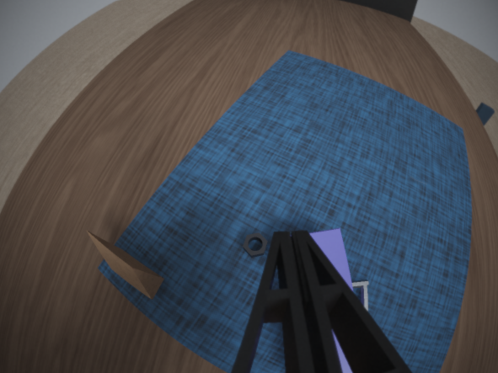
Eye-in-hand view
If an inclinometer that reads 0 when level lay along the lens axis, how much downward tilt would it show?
61°
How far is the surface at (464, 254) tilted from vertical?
89°
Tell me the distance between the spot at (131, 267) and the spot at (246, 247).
8.1 centimetres
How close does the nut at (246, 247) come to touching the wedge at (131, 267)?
6.6 centimetres
